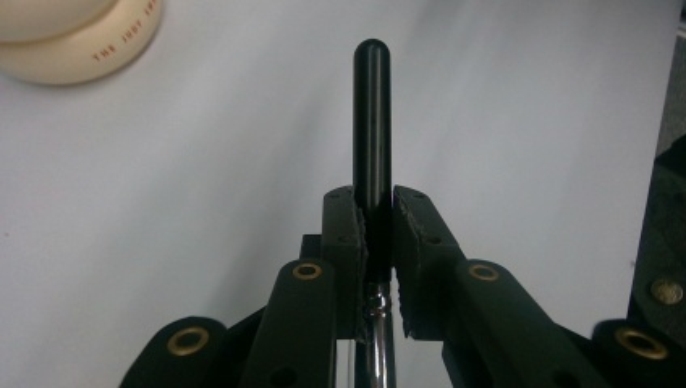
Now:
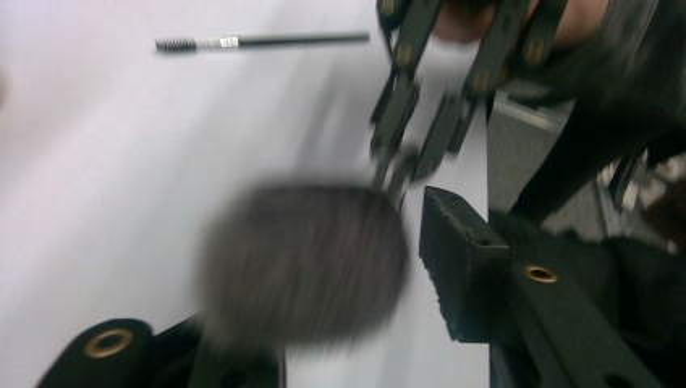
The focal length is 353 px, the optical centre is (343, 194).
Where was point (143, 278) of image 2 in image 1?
[283, 198]
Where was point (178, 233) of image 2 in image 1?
[314, 158]
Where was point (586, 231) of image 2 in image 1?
out of view
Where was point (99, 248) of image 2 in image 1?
[246, 165]
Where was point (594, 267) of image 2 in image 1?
out of view
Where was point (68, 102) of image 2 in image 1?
[215, 19]
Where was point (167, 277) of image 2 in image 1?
[304, 199]
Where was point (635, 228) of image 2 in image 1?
out of view
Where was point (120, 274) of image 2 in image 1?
[264, 191]
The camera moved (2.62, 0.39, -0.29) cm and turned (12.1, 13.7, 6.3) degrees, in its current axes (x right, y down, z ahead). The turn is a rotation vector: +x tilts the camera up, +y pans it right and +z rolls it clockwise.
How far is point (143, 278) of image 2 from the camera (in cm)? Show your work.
In image 1: (283, 198)
Lens distortion: small
With the camera's turn undone = (283, 198) rotated by (-12.1, -13.7, -6.3) degrees = (193, 290)
Parallax in x = 193 − 143 = 50 px
Pixels from centre = 193 − 343 = -150 px
Depth = (focal length × move right − pixels from centre × move ahead) / parallax = (353 × 2.62 − (-150) × (-0.29)) / 50 = (924.86 − 43.5) / 50 = 881.36 / 50 = 17.6 cm
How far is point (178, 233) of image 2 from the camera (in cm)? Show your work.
In image 1: (314, 158)
Lens distortion: small
With the camera's turn undone = (314, 158) rotated by (-12.1, -13.7, -6.3) degrees = (225, 242)
Parallax in x = 225 − 178 = 47 px
Pixels from centre = 225 − 343 = -118 px
Depth = (focal length × move right − pixels from centre × move ahead) / parallax = (353 × 2.62 − (-118) × (-0.29)) / 47 = (924.86 − 34.22) / 47 = 890.64 / 47 = 18.9 cm
